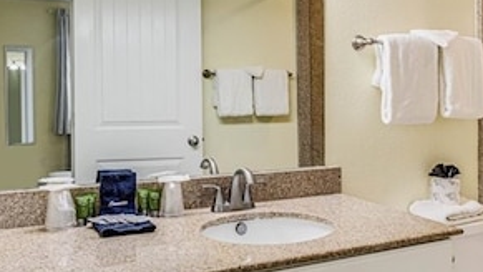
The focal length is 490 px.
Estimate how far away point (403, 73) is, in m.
1.904
